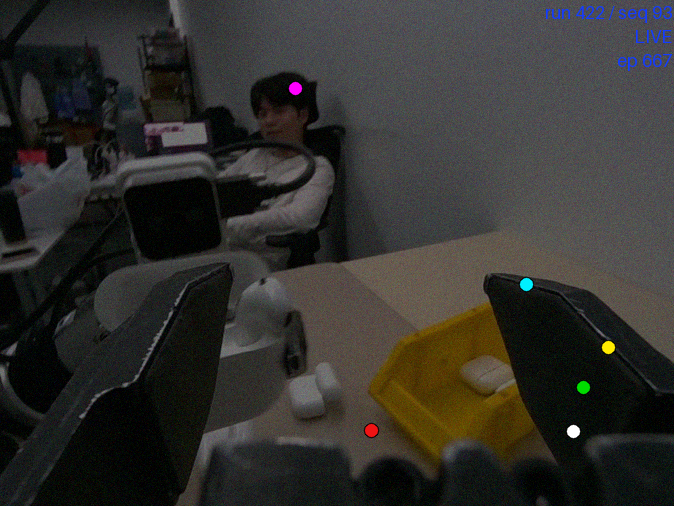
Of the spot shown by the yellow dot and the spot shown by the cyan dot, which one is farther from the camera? the spot shown by the cyan dot
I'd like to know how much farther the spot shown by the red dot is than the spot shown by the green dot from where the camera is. 12.2 in
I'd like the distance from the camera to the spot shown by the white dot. 2.8 in
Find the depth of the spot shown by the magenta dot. 50.1 in
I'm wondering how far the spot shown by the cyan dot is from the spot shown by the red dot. 13.0 in
